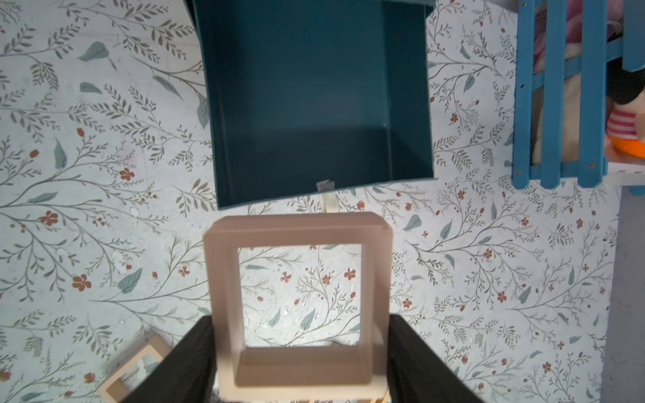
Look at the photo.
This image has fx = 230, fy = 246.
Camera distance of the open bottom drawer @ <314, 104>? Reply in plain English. Along the camera's viewing axis, the open bottom drawer @ <314, 104> is 22.4 cm out.
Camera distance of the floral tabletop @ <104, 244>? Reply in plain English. By my estimate, the floral tabletop @ <104, 244> is 26.1 cm from the camera.
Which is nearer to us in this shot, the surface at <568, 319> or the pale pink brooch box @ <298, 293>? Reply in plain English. Depth-wise, of the surface at <568, 319> and the pale pink brooch box @ <298, 293>, the nearer is the pale pink brooch box @ <298, 293>.
